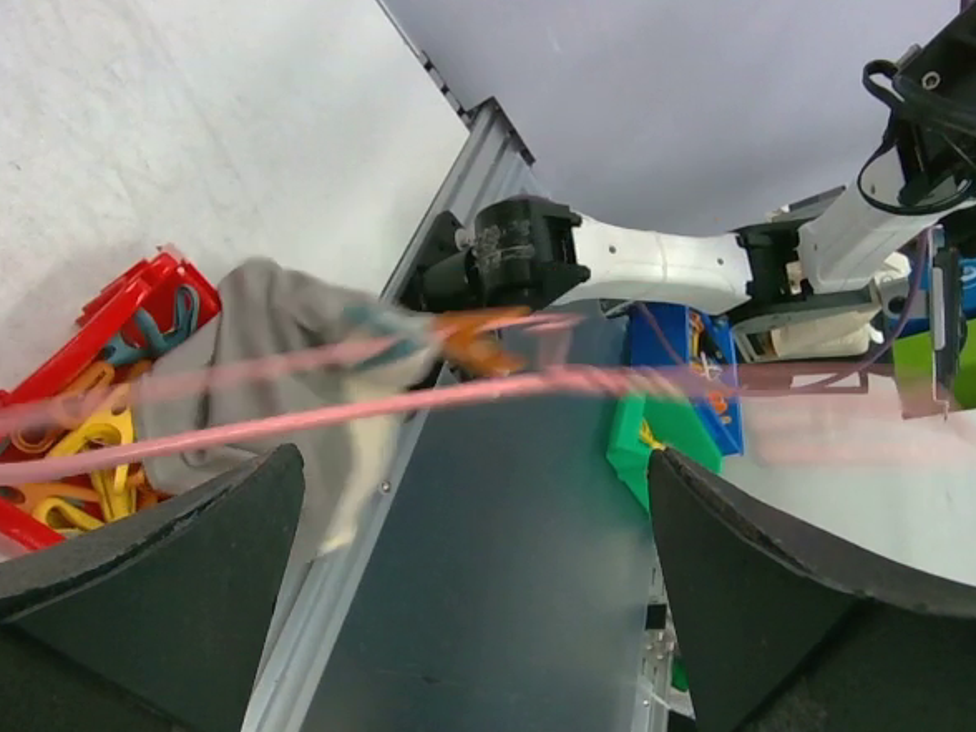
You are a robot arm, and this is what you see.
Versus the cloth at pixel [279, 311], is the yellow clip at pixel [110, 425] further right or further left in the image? left
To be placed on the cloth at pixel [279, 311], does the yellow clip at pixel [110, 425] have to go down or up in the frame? up
